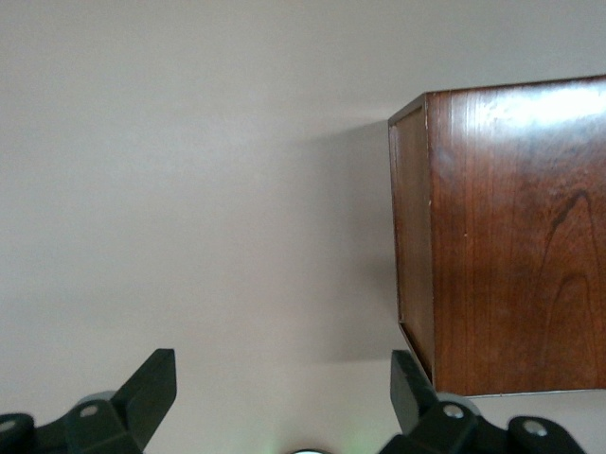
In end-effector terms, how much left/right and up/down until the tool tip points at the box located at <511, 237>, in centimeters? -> 23.2 centimeters to the right; 3.5 centimeters up
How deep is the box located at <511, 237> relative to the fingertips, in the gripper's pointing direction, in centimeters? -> 23.3 centimeters
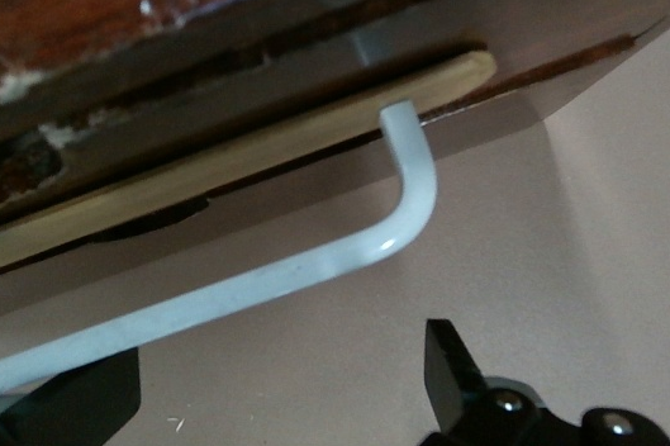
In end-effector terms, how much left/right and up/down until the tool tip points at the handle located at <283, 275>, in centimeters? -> 0.4 centimeters to the right; 4.2 centimeters up
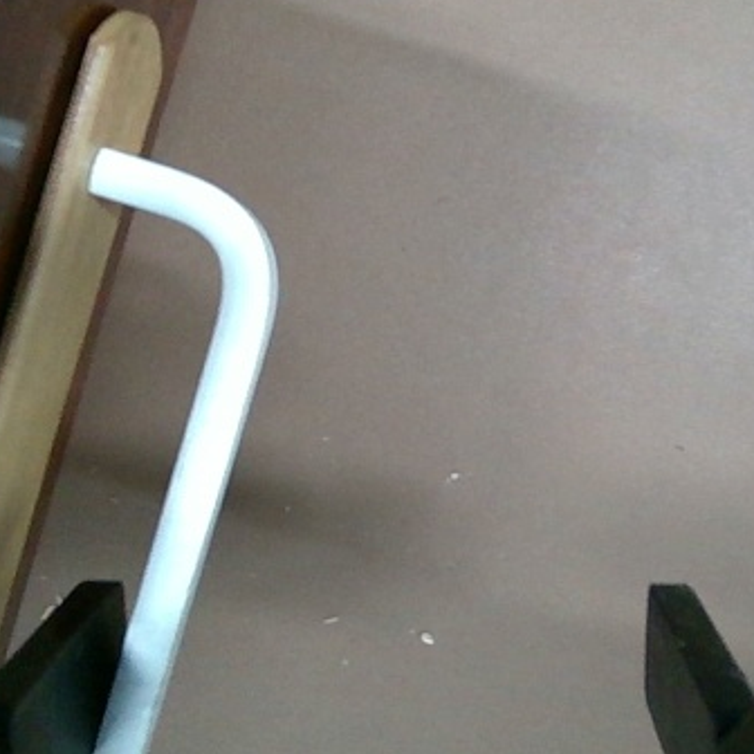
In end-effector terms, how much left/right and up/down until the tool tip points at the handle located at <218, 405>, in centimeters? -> 2.3 centimeters to the left; 5.0 centimeters up
